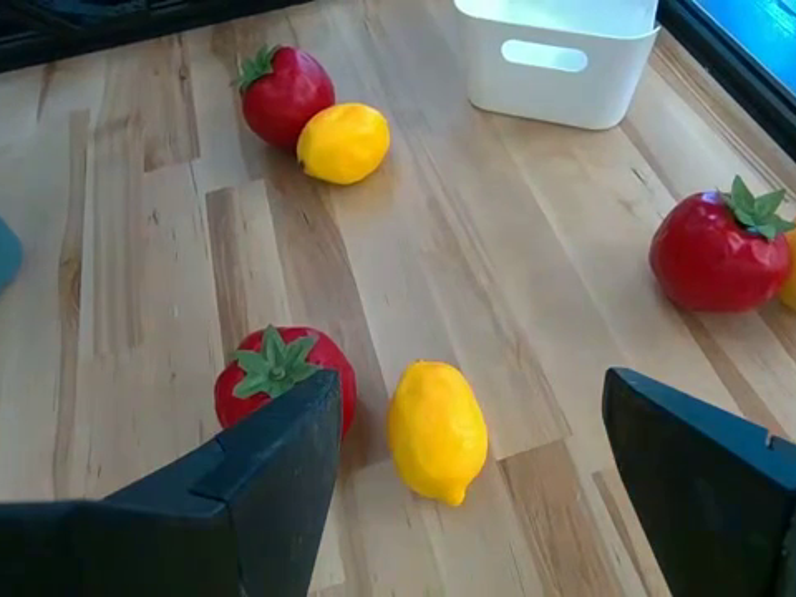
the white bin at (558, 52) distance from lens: 35.9 centimetres.
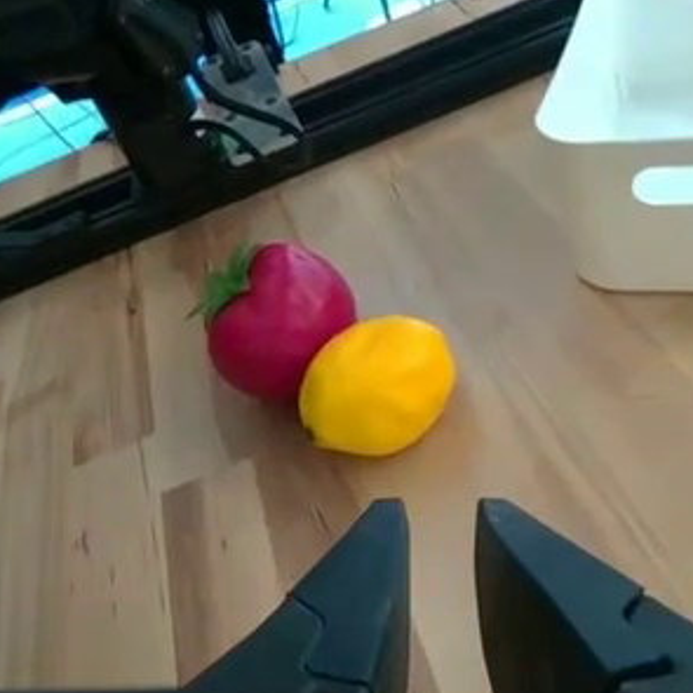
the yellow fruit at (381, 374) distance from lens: 29.1 centimetres.
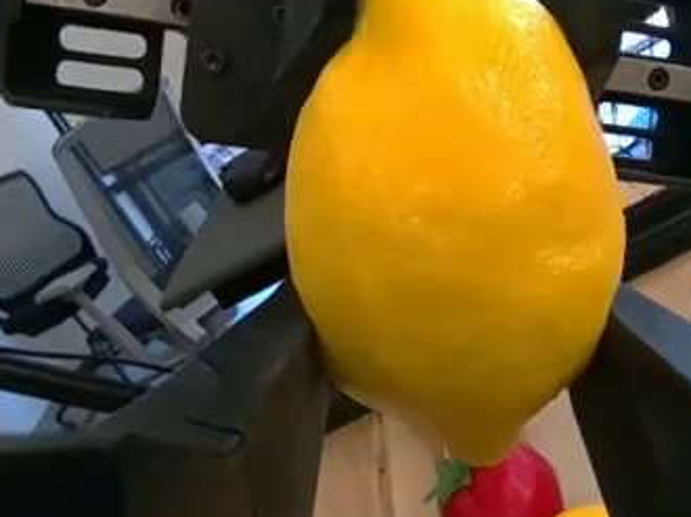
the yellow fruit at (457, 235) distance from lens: 7.8 centimetres.
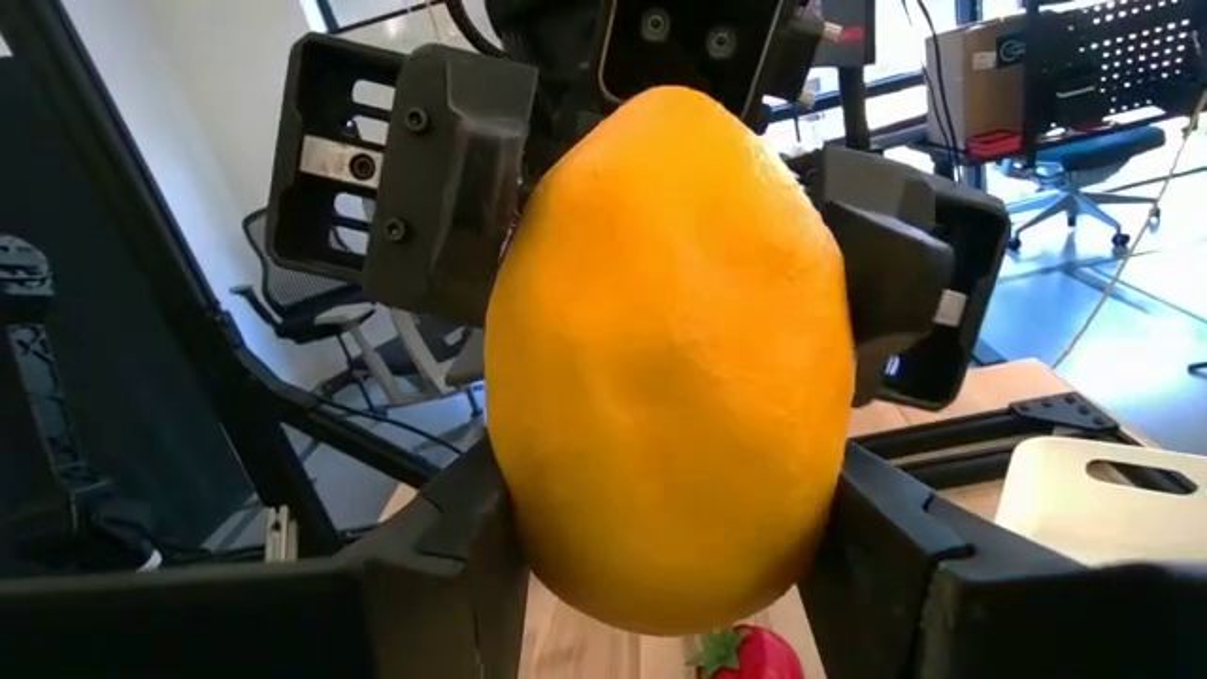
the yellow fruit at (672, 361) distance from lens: 6.6 centimetres.
